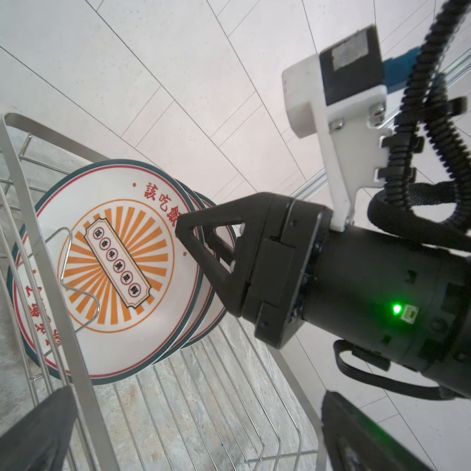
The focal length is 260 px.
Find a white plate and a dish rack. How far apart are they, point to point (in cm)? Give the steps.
White plate: at (117, 201), depth ≈ 24.7 cm
Dish rack: at (214, 409), depth ≈ 38.4 cm
Gap across the image ≈ 27.7 cm
Depth gap = 38.4 - 24.7 = 13.7 cm
Straight-line distance = √(gap across the image² + depth gap²) = √(27.7² + 13.7²) = 30.9 cm
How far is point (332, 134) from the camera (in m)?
0.133
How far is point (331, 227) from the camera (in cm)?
13.6
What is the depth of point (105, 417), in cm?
25.6
